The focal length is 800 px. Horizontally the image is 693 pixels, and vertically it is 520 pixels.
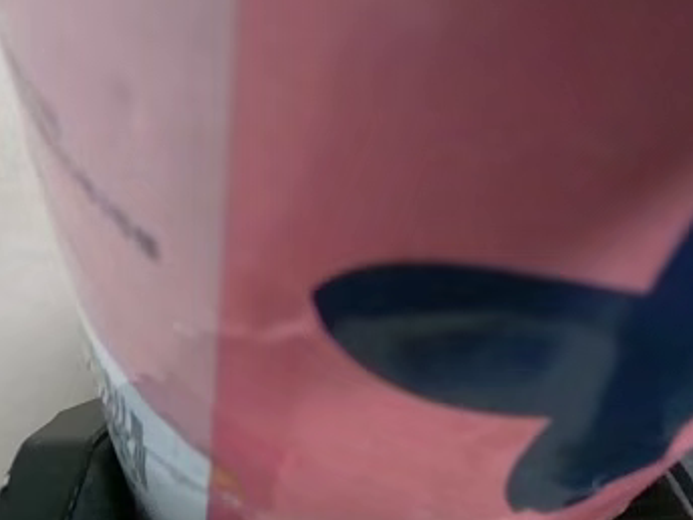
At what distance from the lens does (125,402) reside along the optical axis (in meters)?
0.063

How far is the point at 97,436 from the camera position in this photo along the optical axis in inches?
2.97

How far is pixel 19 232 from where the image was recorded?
120 millimetres

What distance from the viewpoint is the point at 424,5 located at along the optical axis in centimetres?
4.2

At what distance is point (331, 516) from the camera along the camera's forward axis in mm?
59

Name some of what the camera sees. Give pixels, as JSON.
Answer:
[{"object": "tube", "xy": [464, 256]}]

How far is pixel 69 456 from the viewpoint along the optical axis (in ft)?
0.233

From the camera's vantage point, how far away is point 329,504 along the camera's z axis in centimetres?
5.8

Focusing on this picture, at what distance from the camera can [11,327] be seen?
4.50 inches
